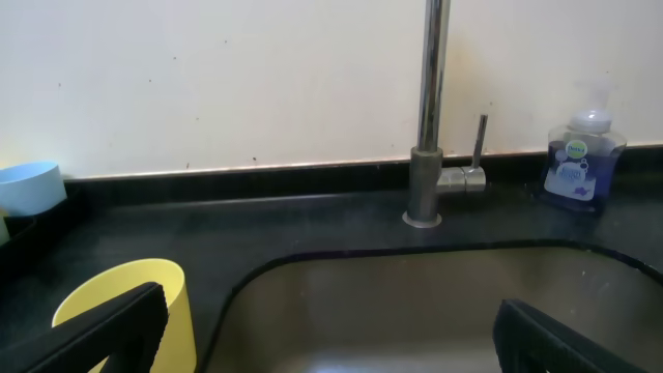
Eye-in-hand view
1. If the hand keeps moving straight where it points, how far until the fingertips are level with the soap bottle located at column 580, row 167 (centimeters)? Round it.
31 cm
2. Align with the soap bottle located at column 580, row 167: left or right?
right
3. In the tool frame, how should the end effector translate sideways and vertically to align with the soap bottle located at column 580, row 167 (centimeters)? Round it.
30 cm to the right, then 10 cm down
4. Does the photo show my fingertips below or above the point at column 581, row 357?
above
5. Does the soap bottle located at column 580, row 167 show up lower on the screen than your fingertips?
no
